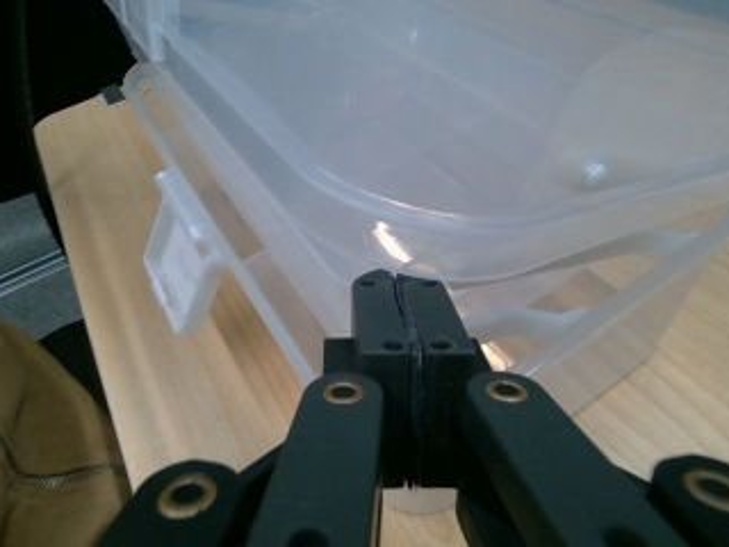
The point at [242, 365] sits 28.2 centimetres from the camera.
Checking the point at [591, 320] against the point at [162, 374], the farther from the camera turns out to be the point at [162, 374].
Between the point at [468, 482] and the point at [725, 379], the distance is 23.0 centimetres.
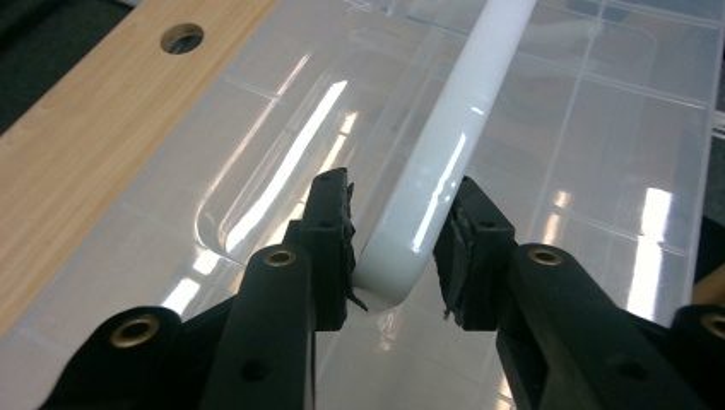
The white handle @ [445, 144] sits 9.8 centimetres from the camera.
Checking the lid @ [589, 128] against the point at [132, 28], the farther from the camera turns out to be the point at [132, 28].
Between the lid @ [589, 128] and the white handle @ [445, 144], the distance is 31.5 centimetres.
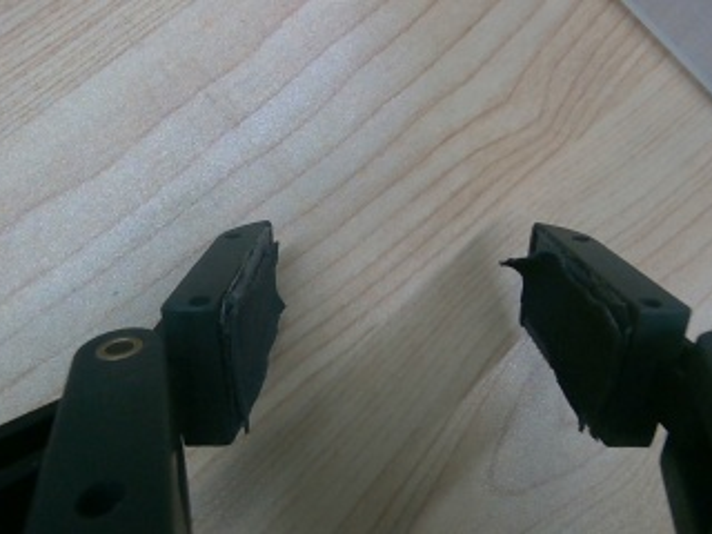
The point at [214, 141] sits 11.3 centimetres from the camera.
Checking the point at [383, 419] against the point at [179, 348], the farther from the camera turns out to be the point at [383, 419].
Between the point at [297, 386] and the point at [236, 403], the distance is 3.3 centimetres.
